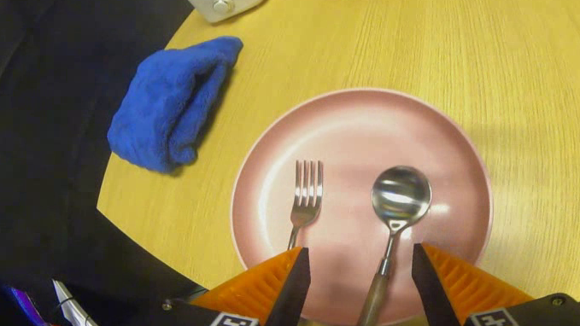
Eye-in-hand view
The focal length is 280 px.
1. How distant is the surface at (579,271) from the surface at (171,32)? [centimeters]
90.2 centimeters
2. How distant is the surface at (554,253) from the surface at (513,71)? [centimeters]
21.6 centimeters
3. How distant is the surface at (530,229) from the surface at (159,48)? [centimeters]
84.5 centimeters
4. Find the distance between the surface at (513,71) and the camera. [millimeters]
203 millimeters
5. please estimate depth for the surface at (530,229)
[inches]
6.8 inches
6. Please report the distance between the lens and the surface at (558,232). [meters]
0.156 meters
